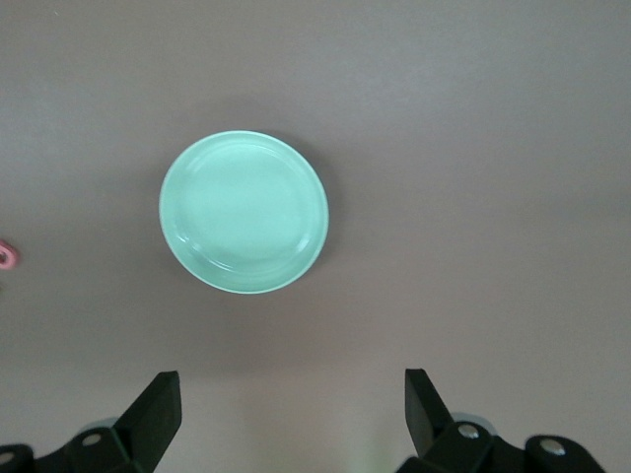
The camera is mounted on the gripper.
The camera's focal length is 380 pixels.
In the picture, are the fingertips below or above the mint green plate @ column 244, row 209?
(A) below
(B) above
A
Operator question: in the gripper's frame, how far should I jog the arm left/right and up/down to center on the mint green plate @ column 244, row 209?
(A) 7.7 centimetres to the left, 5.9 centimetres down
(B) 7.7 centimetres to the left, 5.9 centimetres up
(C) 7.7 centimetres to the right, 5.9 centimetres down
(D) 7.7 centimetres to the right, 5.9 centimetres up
B
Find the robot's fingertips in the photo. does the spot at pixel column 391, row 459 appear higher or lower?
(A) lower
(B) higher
A
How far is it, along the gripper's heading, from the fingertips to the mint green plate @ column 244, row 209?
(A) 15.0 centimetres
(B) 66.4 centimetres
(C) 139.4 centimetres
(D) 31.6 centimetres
D
